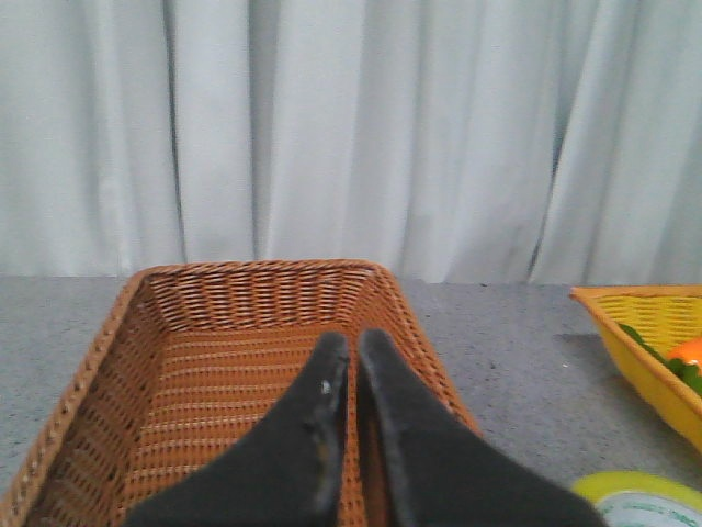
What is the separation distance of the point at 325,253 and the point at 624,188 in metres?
0.386

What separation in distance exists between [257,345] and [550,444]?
10.08 inches

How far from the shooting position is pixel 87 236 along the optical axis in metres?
0.622

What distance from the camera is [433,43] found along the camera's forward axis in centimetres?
59.8

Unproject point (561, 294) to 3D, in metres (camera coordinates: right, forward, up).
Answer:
(0.258, 0.671, -0.066)

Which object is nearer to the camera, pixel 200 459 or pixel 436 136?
pixel 200 459

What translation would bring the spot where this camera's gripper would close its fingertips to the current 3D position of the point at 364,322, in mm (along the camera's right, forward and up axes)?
(13, 389, -43)

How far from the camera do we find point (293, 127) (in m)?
0.592

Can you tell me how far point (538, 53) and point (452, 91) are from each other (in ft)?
0.317

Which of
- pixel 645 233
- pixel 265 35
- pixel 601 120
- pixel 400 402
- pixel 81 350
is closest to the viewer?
pixel 400 402

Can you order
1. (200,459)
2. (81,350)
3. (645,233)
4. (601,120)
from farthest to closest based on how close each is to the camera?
(645,233)
(601,120)
(81,350)
(200,459)

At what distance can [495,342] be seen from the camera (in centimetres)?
55.2

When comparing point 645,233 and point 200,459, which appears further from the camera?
point 645,233

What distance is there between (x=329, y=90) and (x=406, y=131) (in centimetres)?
10.1

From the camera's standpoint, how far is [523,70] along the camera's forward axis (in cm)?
58.5

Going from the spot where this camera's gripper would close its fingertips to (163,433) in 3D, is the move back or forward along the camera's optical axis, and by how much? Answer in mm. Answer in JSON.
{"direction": "forward", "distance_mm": 264}

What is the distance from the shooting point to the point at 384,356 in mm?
97

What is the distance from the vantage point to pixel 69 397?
32.6cm

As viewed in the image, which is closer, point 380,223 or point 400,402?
point 400,402

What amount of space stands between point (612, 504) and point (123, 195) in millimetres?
531

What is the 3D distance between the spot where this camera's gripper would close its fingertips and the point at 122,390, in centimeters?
31.6

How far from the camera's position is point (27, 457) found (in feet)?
0.908

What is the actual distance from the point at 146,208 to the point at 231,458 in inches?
22.93

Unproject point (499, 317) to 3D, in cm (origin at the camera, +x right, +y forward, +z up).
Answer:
(16.4, 60.1, -8.5)

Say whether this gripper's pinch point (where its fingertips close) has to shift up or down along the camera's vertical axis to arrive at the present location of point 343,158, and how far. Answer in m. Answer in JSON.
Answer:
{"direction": "up", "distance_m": 0.127}

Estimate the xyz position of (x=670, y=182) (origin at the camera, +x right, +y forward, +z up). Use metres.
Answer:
(0.389, 0.665, 0.071)

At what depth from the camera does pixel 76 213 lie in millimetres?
610
